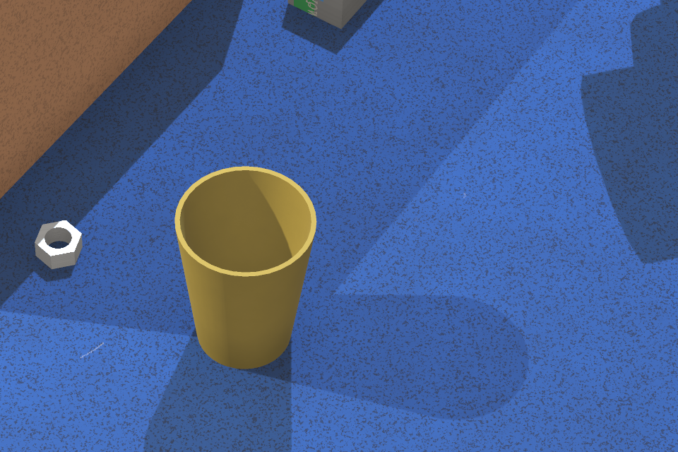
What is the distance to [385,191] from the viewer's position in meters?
1.75

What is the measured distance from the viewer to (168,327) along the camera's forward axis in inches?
65.85

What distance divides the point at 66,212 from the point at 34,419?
0.522ft

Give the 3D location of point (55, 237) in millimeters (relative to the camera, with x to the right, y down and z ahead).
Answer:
(-177, 7, 1708)

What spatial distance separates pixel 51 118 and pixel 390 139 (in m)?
0.22

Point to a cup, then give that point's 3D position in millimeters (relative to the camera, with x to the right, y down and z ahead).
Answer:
(244,240), at (-57, 9, 1654)

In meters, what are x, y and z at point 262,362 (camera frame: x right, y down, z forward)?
(-0.046, 0.083, 1.653)

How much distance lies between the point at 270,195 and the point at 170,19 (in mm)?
249

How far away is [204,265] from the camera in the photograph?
1.57 metres

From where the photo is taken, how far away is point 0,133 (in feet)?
5.54

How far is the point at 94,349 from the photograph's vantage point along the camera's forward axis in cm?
166.0

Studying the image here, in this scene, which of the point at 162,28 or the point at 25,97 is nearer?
the point at 25,97

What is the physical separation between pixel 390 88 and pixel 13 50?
0.28 metres

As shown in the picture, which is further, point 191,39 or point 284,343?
point 191,39

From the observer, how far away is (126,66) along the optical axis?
180.5cm

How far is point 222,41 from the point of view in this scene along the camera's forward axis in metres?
1.82

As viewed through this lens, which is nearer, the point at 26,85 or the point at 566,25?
the point at 26,85

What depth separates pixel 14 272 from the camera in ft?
5.56
